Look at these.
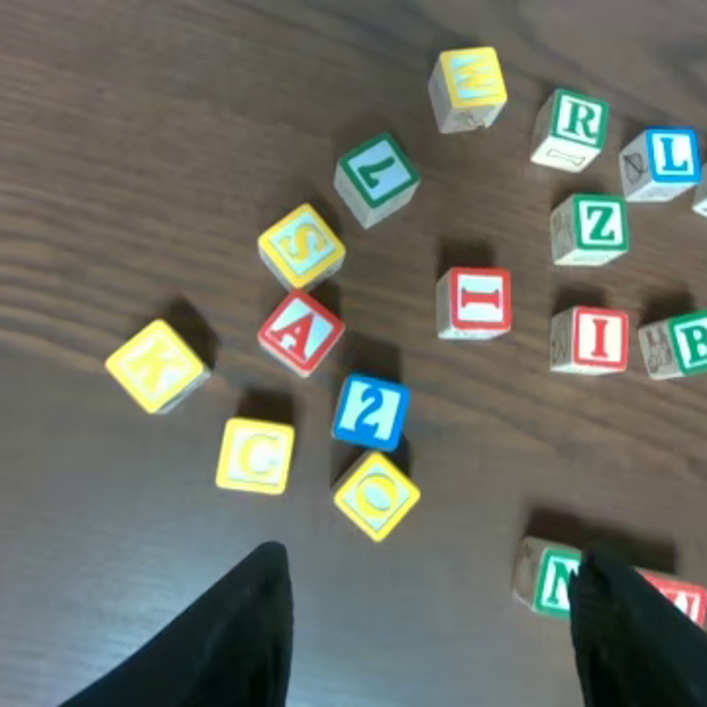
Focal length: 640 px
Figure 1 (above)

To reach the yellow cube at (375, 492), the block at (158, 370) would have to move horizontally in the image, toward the right.
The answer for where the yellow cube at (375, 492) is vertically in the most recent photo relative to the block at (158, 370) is down.
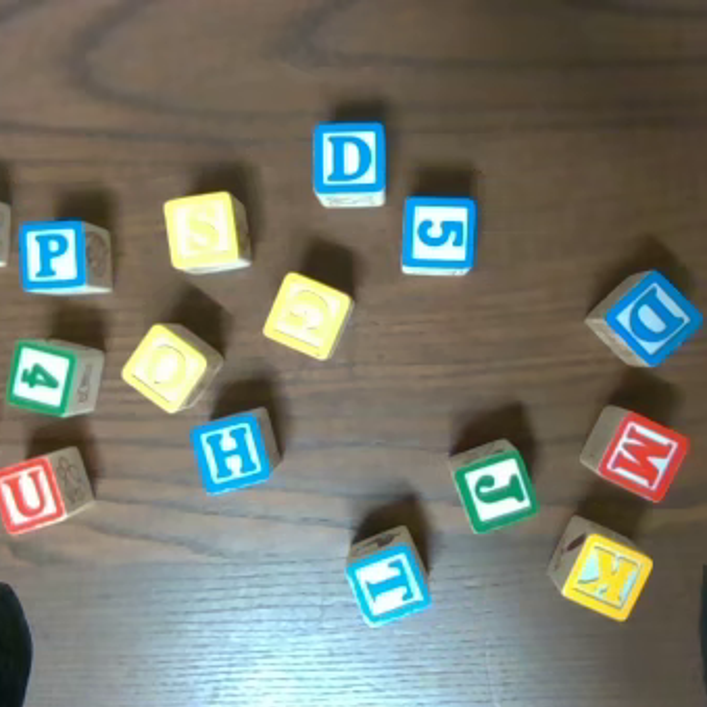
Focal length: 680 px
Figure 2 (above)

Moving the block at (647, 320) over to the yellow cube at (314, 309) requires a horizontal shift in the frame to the left.
